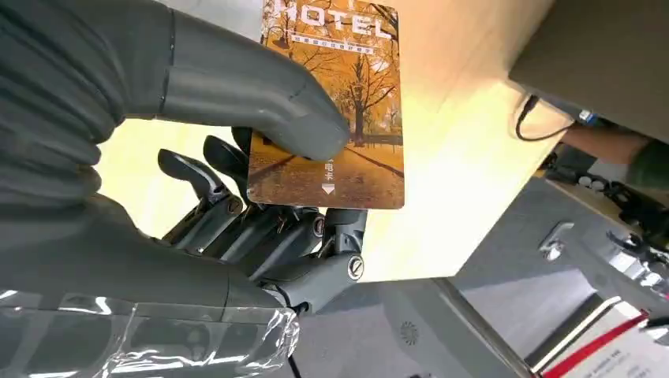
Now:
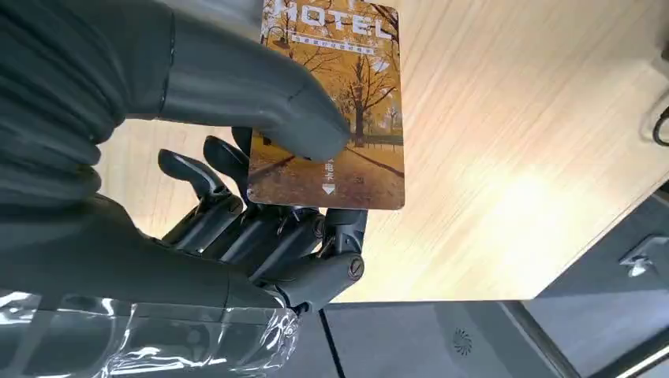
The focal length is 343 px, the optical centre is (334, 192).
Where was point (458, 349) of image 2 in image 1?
[406, 340]
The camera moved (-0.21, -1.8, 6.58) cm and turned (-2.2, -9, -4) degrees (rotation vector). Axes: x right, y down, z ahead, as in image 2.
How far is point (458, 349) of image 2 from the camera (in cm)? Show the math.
Same point in image 1: (406, 340)
Lens distortion: small
With the camera's turn undone = (406, 340) rotated by (2.2, 9, 4) degrees = (452, 337)
Shift in y = 337 − 349 = -12 px
Pixels from centre = 337 − 192 = 145 px
Depth = (focal length × move down − pixels from centre × move ahead) / shift = (343 × (-1.8) − 145 × 6.58) / (-12) = (-617.4 − 954.1) / (-12) = -1571.5 / (-12) = 131.0 cm
